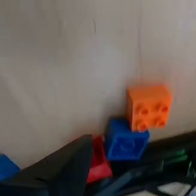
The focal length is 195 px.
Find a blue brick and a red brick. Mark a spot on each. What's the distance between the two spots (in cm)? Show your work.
Blue brick: pixel (126, 142), depth ~ 16.6 cm
Red brick: pixel (99, 161), depth ~ 16.4 cm
Gap in the image plane ~ 2.8 cm
Depth gap = 16.6 - 16.4 = 0.2 cm
Distance = sqrt(gap in the image plane**2 + depth gap**2) = sqrt(2.8**2 + 0.2**2) = 2.8 cm
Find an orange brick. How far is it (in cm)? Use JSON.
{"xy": [148, 106], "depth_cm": 14.7}
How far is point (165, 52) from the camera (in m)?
0.141
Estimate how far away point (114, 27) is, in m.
0.121
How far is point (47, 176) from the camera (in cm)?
6.2
